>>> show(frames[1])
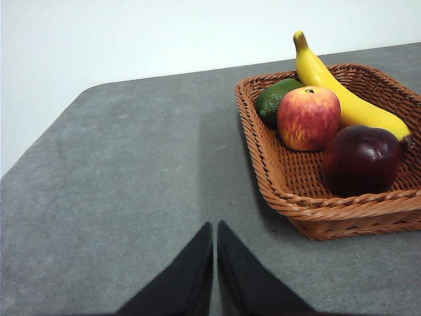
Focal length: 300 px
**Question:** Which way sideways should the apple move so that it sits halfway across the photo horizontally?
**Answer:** left

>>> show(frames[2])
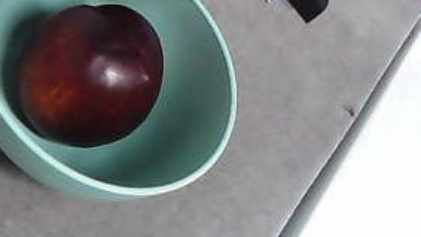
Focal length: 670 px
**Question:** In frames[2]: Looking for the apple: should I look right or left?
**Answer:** left

